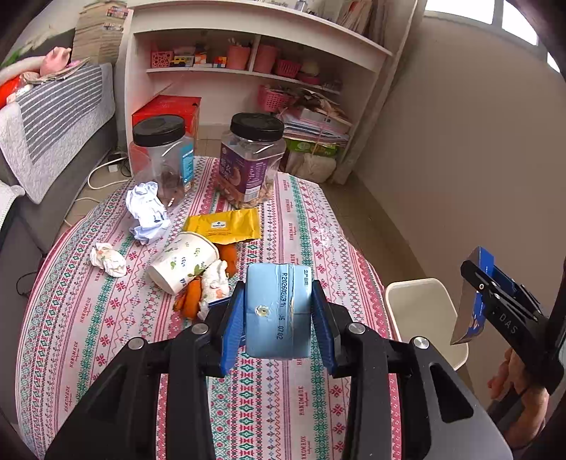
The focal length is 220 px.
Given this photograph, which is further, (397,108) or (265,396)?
(397,108)

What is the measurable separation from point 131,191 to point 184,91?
95.5 cm

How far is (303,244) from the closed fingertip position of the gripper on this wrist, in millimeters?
260

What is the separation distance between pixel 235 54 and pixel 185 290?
39.37 inches

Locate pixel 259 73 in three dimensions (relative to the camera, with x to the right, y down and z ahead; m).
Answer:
(-0.091, -0.741, 0.803)

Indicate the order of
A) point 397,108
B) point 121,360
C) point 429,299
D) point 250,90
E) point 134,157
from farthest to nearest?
point 250,90 → point 397,108 → point 429,299 → point 134,157 → point 121,360

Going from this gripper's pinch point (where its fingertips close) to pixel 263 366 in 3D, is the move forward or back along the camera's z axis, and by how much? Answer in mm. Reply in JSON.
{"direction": "forward", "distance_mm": 108}

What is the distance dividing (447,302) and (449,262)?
290 millimetres

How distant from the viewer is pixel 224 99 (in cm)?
100.5

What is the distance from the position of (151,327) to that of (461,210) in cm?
87.1

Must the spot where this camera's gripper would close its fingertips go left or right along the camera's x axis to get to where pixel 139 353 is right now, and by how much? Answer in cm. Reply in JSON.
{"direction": "left", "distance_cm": 4.9}

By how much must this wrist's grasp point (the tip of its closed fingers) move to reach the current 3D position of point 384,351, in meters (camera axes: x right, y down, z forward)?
(0.036, 0.005, -0.070)

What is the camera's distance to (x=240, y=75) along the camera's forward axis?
920 millimetres

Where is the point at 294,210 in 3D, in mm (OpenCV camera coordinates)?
(32, -48, 443)

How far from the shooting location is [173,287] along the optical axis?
0.801 feet

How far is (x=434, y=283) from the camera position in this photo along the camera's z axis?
1.370 feet

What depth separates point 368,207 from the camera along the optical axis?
99.9 cm

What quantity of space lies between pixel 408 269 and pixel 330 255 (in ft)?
1.901

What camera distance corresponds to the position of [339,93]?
0.943 metres

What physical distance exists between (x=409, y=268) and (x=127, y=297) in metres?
0.906

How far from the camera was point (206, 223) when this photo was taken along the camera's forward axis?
355 mm

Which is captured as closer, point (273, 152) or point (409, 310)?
point (273, 152)

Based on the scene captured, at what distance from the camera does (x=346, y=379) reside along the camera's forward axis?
0.242 m

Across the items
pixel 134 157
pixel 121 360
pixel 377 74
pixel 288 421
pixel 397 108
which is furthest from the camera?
pixel 397 108

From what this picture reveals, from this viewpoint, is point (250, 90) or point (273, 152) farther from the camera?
point (250, 90)

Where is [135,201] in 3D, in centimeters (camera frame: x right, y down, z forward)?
(-21.9, -5.0, 27.8)

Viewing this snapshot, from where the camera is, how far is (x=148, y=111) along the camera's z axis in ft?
2.166
